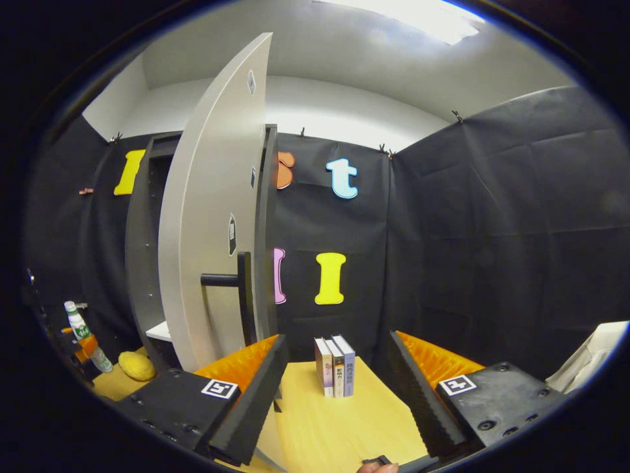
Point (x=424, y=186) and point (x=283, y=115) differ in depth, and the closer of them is point (x=424, y=186).
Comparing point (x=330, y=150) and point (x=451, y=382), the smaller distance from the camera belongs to point (x=451, y=382).
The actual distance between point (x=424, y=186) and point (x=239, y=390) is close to 44.1 in.
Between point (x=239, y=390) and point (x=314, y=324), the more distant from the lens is point (x=314, y=324).
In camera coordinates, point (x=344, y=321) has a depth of 42.2 in.
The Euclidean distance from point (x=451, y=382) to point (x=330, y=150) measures 51.8 in.
